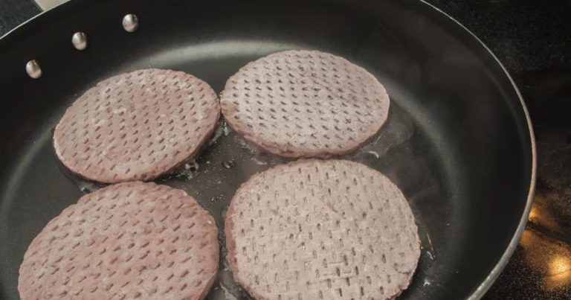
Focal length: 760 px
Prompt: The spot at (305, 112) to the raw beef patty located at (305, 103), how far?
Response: 0.8 centimeters

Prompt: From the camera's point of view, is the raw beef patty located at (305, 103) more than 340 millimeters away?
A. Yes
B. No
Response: A

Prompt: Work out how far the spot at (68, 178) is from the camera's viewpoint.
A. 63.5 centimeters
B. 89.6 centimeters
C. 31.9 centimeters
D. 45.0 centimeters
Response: D

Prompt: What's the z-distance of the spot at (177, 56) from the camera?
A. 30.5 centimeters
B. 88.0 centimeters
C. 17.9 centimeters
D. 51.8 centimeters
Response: D

